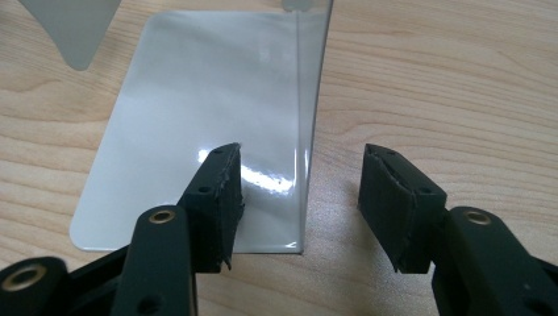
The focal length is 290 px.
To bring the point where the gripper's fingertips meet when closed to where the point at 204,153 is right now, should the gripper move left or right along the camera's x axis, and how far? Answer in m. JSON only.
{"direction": "left", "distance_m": 0.040}

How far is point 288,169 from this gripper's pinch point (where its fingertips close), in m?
0.006

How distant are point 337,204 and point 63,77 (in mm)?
149

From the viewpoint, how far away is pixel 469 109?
0.131 m

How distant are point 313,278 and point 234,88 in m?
0.092

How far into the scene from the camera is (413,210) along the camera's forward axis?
6.6cm

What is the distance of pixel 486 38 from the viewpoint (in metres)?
0.155

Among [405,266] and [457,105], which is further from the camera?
[457,105]

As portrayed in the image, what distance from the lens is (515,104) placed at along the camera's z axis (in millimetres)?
132

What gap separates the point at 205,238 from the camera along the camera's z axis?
0.069m

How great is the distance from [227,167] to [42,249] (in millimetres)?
80

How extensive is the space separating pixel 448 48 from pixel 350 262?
0.127 m

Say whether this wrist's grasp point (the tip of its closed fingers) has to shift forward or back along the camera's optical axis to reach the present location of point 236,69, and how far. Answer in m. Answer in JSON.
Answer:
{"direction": "forward", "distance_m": 0.033}

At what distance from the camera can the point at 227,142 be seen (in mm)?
123

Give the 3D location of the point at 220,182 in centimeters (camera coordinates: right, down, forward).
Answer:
(-1.5, 0.6, 7.2)

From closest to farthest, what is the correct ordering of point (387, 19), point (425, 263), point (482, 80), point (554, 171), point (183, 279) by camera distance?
point (183, 279) < point (425, 263) < point (554, 171) < point (482, 80) < point (387, 19)

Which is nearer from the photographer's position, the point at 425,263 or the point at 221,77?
the point at 425,263

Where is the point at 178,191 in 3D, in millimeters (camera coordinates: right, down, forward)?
(-39, 13, 112)

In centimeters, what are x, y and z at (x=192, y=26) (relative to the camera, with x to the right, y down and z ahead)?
(-4.9, -7.5, 16.3)

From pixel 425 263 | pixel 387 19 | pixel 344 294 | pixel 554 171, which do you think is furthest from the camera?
pixel 387 19

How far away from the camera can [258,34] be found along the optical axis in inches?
6.25

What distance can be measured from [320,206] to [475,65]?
0.113 metres

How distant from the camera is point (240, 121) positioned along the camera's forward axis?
129 millimetres

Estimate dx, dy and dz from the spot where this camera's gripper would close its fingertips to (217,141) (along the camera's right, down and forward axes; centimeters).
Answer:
(-3.5, -1.4, 1.1)

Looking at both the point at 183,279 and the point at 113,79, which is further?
the point at 113,79

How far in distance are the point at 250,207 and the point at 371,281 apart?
49 mm

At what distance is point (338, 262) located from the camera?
0.098 meters
